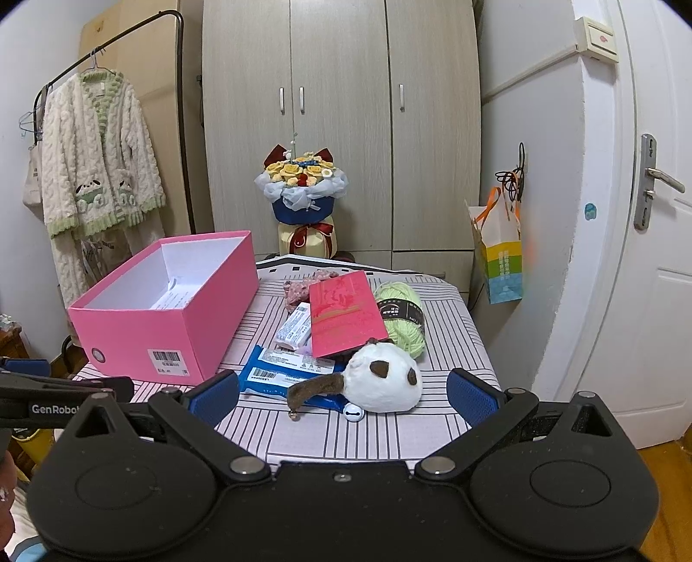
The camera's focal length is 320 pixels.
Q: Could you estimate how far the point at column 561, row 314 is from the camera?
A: 24.3 in.
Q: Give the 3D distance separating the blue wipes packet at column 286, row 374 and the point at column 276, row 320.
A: 6.5 in.
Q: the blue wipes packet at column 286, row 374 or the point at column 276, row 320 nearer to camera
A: The blue wipes packet at column 286, row 374.
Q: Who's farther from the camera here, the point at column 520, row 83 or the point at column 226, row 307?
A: The point at column 520, row 83.
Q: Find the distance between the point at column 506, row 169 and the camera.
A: 35.2 in.
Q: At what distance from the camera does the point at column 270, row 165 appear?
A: 36.2 in.
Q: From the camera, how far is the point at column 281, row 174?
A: 34.8 in.
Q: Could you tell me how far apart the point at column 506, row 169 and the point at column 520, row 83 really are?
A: 11.8 in.
